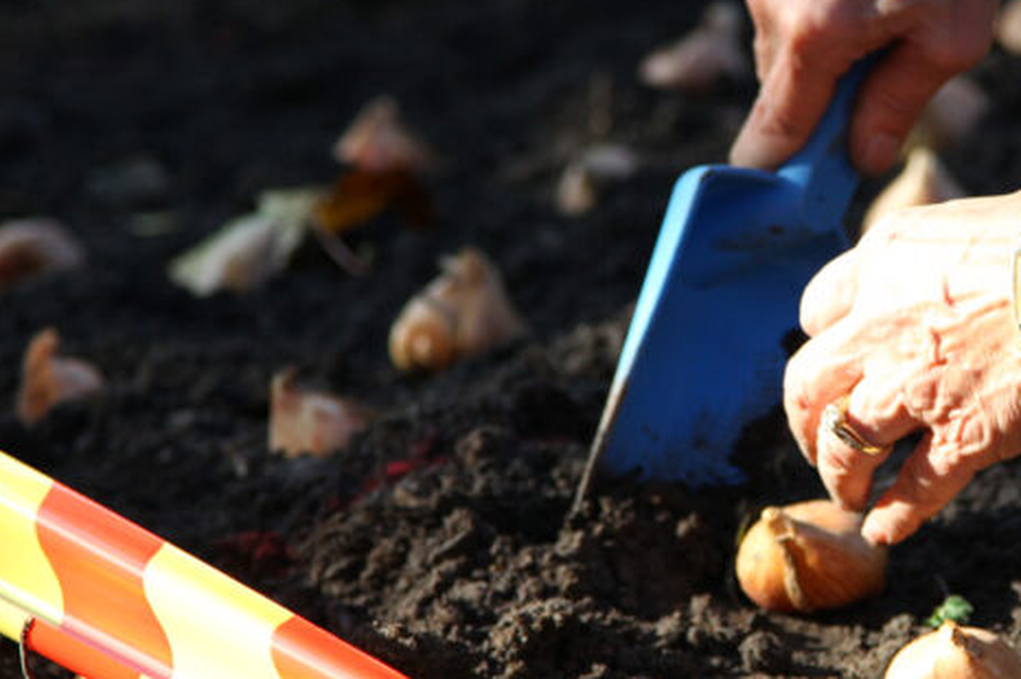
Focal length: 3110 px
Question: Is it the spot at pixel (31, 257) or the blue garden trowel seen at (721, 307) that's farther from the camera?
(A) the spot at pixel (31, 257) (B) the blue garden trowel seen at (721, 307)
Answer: (A) the spot at pixel (31, 257)

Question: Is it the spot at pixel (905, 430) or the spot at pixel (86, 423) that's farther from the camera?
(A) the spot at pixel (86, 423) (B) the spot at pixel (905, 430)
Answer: (A) the spot at pixel (86, 423)

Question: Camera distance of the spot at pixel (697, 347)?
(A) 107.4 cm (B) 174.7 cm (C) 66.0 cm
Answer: (A) 107.4 cm

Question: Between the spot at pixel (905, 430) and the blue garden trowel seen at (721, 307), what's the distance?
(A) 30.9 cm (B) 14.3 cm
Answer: (B) 14.3 cm

